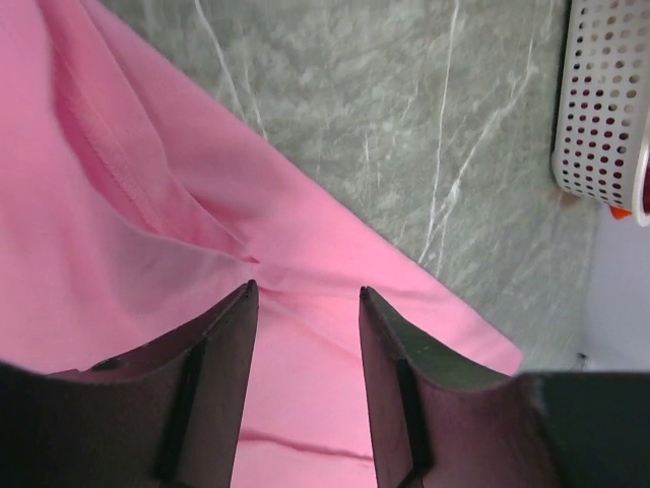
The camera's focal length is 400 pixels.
Tell me the distance from the viewpoint to the white perforated basket at (603,101). (in centimetres)
34.8cm, roughly.

Tell me the distance from the viewpoint to point (214,135). (in centimetres)
17.3cm, roughly.

Tell me the distance from the viewpoint to point (582,157). (in centimetres)
37.8cm, roughly.

Tell me the distance from the viewpoint to point (163,364). (in centimetres)
7.4cm, roughly.

Tell me the distance from the viewpoint to point (164,254). (in centimetres)
17.5cm, roughly.

Tell me the distance from the viewpoint to point (280,431). (in centimetres)
25.0cm, roughly.

Depth to point (48,62), please. (in centimetres)
Somewhere near 13.1cm.

Estimate depth: point (63,308). (in centimetres)
15.4cm from the camera.

